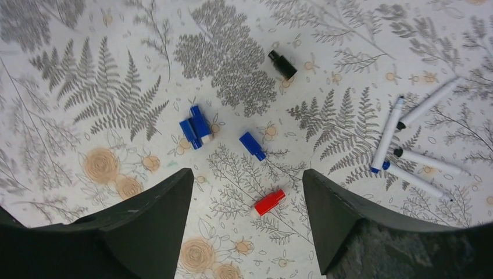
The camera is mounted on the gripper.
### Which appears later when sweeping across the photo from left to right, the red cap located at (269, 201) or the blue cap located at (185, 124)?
The red cap

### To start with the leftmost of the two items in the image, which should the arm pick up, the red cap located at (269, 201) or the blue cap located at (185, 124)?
The blue cap

